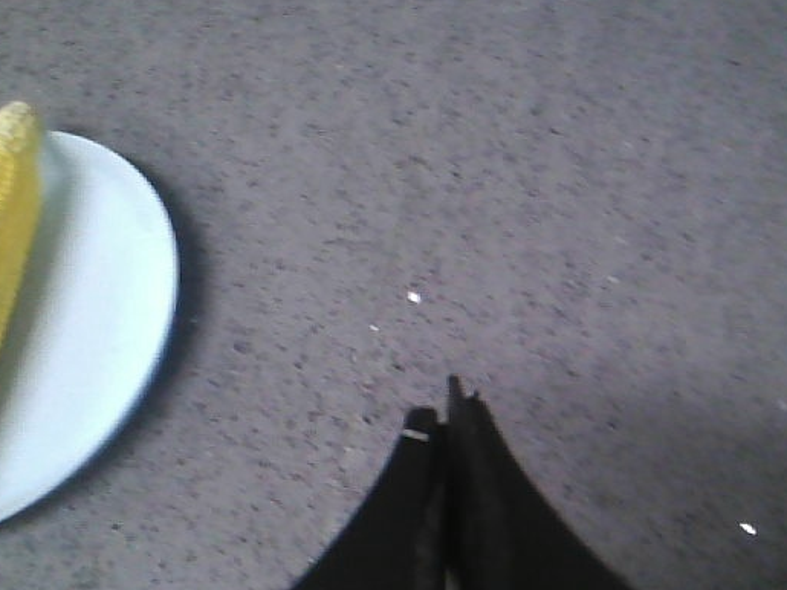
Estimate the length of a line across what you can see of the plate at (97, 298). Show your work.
Actual size ≈ 14.5 cm
Edge pixels: (34, 502), (126, 163)
Size in pixels = √((126 − 34)² + (502 − 163)²) = 351 px
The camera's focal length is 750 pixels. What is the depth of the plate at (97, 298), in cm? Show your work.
Distance = focal length × actual size / size in pixels = 750 × 14.5 / 351 = 31.0 cm
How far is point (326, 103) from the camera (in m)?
0.370
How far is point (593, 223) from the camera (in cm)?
32.8
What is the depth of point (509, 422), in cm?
29.5
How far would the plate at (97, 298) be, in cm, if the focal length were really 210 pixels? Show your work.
Distance = focal length × actual size / size in pixels = 210 × 14.5 / 351 = 8.7 cm
